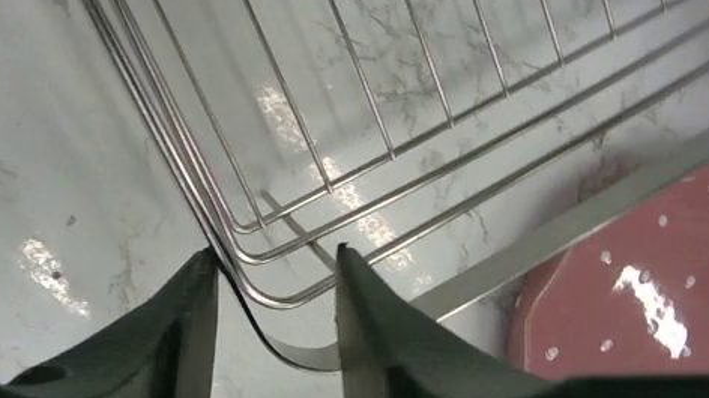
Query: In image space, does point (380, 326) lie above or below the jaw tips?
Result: Below
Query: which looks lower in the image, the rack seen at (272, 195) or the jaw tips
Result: The jaw tips
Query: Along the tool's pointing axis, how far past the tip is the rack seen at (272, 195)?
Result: 7.9 cm
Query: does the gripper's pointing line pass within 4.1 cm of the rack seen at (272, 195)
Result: No
